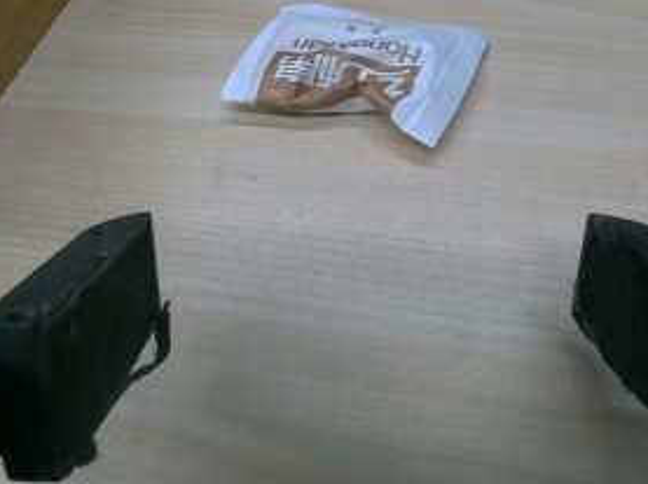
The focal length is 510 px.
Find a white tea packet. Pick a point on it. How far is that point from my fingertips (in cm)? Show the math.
Where the fingertips would meet: pixel (362, 232), depth ≈ 11.2 cm
White tea packet: pixel (335, 59), depth ≈ 14.6 cm
Ahead = object depth - fingertip depth = 14.6 - 11.2 = 3.4 cm
Right of the fingertips ≈ -0.5 cm
Down from the fingertips ≈ -4.8 cm
Total distance = √(ahead² + right² + down²) = √(3.4² + (-0.5)² + (-4.8)²) = 5.9 cm
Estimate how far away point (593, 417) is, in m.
0.098
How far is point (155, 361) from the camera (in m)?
0.114
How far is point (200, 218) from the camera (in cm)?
13.4
